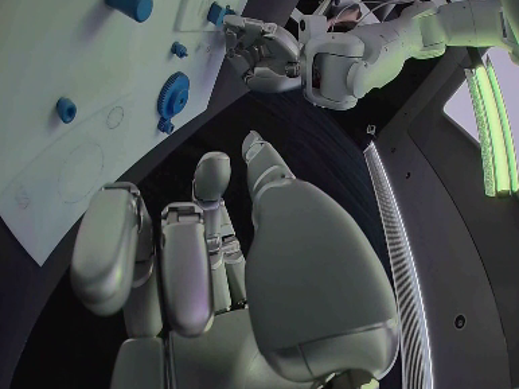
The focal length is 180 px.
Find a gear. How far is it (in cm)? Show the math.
Position in the image: (174, 96)
Edges: (158, 128), (185, 74)
Size in pixels = √((185 − 158)² + (128 − 74)²) = 60 px
Actual size ≈ 8.0 cm
Depth = focal length × actual size / size in pixels = 180 × 8.0 / 60 = 24.0 cm
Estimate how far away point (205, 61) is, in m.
0.28
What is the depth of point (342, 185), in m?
1.63
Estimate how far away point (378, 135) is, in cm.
270.5
